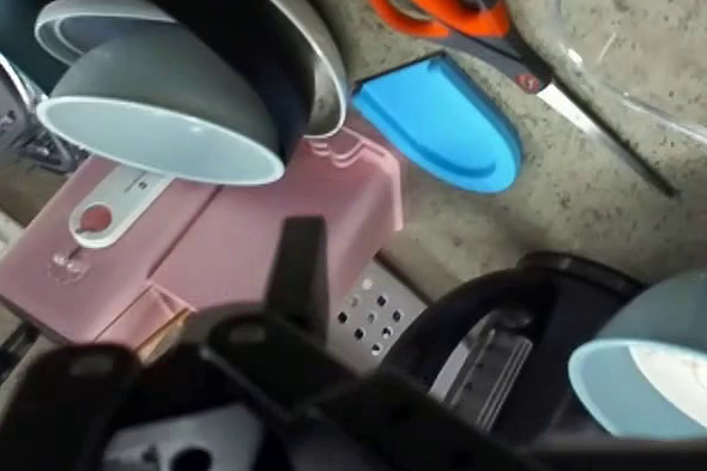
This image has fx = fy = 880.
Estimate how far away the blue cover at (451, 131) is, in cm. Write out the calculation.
Physical span ≈ 10.0 cm
Edge pixels: (391, 71), (507, 187)
Span in pixels = √((507 − 391)² + (187 − 71)²) = 164 px
Depth = focal length × physical span ÷ span in pixels = 880 × 10.0 ÷ 164 = 53.7 cm
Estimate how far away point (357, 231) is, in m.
0.620
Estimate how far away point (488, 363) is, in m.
0.556
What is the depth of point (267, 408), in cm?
10.1
